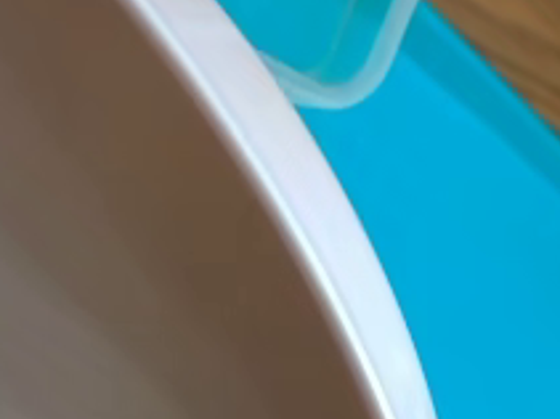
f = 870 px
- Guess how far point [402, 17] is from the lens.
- 8.2 inches
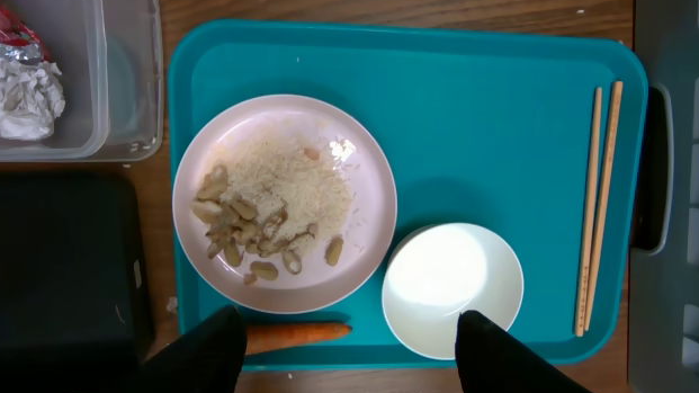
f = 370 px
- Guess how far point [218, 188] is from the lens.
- 12.1 inches
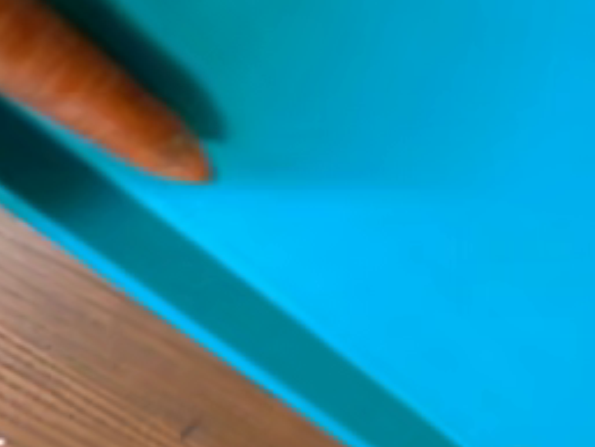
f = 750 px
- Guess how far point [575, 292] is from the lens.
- 9.0 inches
